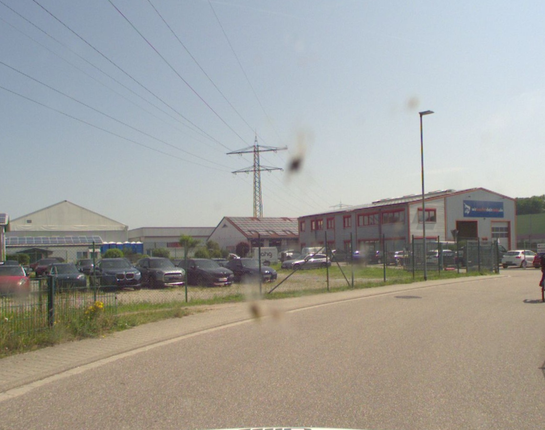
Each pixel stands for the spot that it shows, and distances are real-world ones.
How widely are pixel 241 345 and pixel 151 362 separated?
159 centimetres

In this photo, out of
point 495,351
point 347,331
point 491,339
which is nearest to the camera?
point 495,351

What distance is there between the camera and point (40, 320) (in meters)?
7.89

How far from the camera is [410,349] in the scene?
712 cm

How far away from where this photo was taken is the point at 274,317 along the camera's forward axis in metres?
10.4

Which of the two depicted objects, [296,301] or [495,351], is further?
[296,301]

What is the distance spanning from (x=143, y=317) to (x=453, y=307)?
794 cm

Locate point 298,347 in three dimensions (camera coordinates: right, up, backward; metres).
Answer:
(0.40, -2.09, -7.20)

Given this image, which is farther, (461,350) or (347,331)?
(347,331)

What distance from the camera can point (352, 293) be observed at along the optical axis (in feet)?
50.2

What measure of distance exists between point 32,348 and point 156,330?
2.27 metres

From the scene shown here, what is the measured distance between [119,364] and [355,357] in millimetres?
3321

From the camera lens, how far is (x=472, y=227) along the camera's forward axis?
6785 cm

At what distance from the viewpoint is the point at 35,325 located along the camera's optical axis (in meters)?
7.77

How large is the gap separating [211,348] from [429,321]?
508 centimetres

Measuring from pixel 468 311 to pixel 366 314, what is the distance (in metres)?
2.78

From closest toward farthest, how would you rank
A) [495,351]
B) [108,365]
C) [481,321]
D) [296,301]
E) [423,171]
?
[108,365]
[495,351]
[481,321]
[296,301]
[423,171]

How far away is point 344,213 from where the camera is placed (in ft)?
202

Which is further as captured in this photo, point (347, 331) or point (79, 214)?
point (79, 214)

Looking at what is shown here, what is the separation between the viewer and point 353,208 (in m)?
63.6

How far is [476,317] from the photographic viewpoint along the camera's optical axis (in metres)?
10.3

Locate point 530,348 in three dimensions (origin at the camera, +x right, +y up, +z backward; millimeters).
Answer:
(4091, -2091, -7192)

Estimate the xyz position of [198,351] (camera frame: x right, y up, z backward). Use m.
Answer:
(-1.14, -2.08, -6.91)
